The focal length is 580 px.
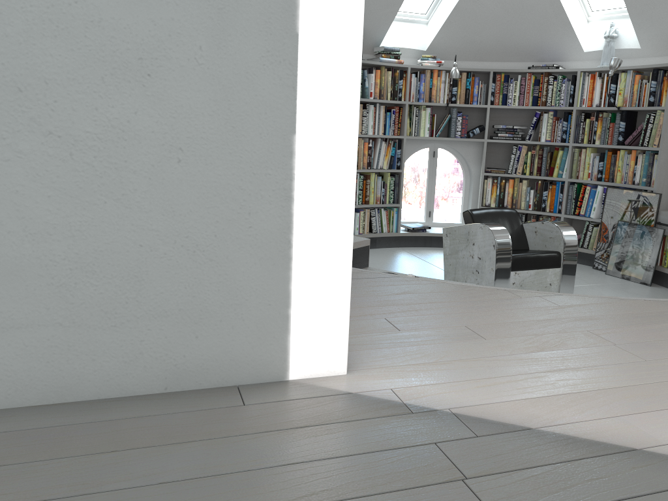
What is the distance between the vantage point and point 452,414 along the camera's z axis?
4.46 ft

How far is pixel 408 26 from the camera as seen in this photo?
255 inches

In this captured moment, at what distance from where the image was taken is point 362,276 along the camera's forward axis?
2.60 meters

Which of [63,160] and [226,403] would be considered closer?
[63,160]

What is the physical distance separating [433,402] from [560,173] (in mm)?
5511

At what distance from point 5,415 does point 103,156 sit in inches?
24.0

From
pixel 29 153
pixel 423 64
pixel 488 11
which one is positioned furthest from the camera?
pixel 423 64

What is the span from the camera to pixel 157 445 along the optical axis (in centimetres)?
118

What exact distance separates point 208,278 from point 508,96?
5743 millimetres

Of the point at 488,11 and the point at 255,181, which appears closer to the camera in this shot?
the point at 255,181

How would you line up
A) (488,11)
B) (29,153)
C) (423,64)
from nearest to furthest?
(29,153) < (488,11) < (423,64)

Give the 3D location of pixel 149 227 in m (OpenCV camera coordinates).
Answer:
(-0.42, -0.01, 1.33)

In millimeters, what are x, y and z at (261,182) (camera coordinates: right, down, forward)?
(-175, -121, 1389)

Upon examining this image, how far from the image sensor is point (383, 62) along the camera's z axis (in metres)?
6.25

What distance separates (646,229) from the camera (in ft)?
18.1

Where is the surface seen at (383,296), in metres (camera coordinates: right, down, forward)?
(0.20, 0.25, 2.30)

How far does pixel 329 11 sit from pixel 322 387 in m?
0.92

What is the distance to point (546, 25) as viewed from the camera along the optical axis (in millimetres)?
6041

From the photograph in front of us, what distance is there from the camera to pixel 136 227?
1.32 metres

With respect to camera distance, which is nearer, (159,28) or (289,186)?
(159,28)

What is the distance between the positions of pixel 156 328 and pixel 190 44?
2.16ft

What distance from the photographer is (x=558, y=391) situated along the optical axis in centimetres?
151

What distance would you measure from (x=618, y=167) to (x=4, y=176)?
5.94 m
